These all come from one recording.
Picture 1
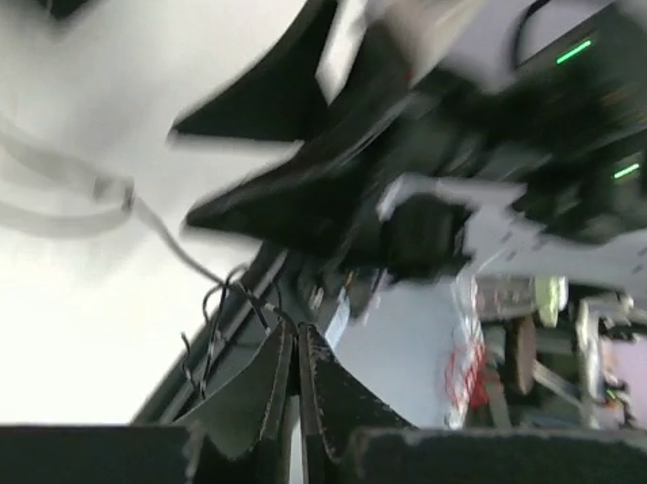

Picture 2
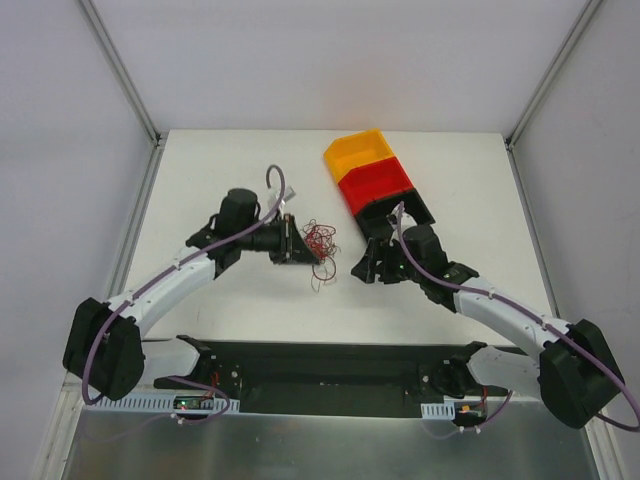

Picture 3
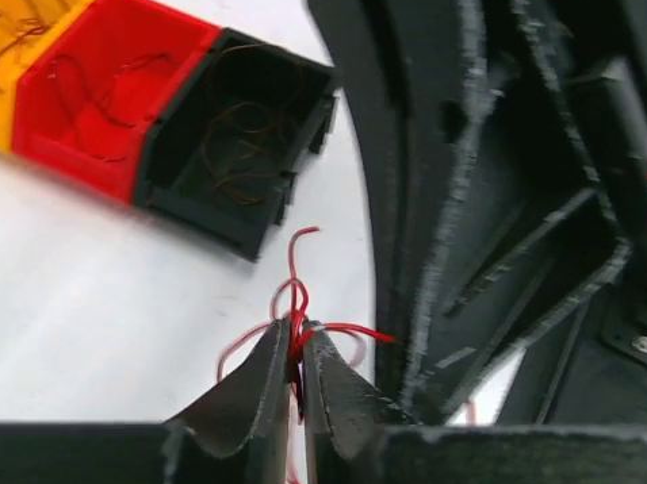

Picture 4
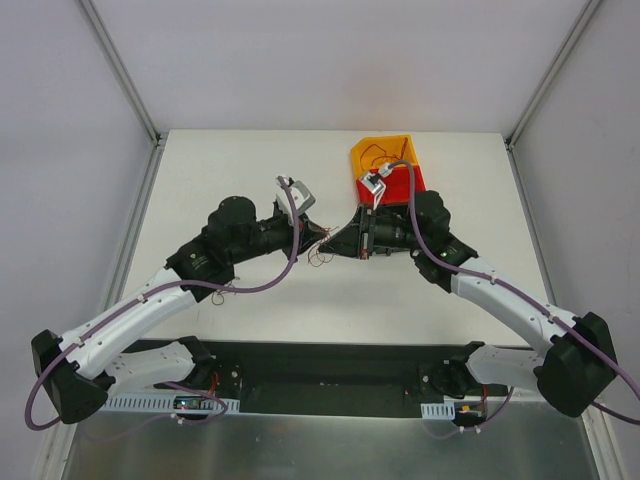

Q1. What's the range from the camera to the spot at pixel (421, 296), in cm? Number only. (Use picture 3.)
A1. 12.9

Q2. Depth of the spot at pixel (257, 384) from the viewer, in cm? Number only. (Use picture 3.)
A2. 9.4

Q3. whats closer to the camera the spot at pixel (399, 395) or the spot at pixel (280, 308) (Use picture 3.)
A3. spot at pixel (399, 395)

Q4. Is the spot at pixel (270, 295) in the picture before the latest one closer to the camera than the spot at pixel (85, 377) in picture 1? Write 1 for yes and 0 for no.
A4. 0

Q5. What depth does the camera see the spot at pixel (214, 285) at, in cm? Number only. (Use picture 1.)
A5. 44.2

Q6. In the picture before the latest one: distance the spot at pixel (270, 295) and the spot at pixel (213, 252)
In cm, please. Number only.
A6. 6.4

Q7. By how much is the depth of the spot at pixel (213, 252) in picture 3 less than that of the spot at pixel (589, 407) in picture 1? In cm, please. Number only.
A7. 248.1

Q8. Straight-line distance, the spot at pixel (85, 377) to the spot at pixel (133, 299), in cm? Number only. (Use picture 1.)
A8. 6.2

